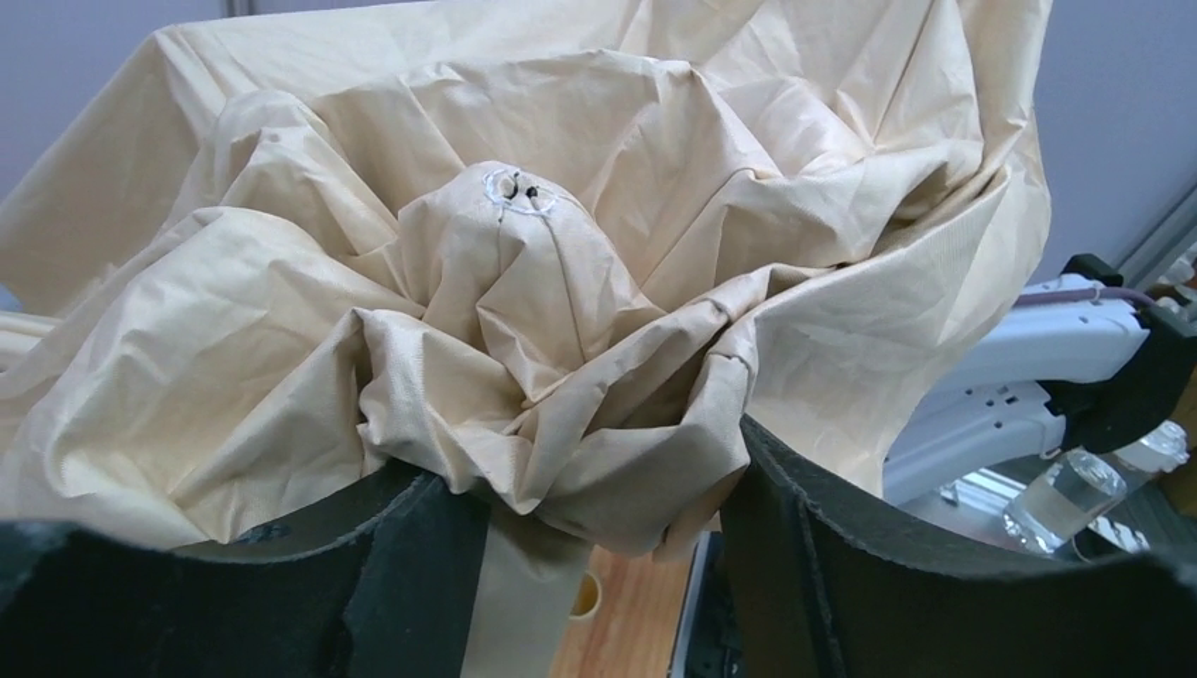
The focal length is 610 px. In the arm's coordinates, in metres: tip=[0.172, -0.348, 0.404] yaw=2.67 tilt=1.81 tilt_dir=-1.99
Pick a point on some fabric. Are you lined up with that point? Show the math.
Fabric: pixel (476, 239)
Going straight down, the gripper lands at: (603, 416)
Error right in the picture ≈ -0.035 m
Error up in the picture ≈ -0.001 m
Picture right, in the arm's axes = (cos(yaw), sin(yaw)) = (cos(2.67), sin(2.67)) = (-0.891, 0.454)
Picture up, in the arm's axes = (-sin(yaw), cos(yaw)) = (-0.454, -0.891)
Move = error right · picture right + error up · picture up = -0.035 · (-0.891, 0.454) + (-0.001) · (-0.454, -0.891) = (0.032, -0.015) m
Goal = tip + move = (0.172, -0.348) + (0.032, -0.015) = (0.204, -0.363) m
Distance to move = √(0.032² + (-0.015)²) = 0.035 m
Lined up (within 0.02 m)? 0.035 ≥ 0.02, so no
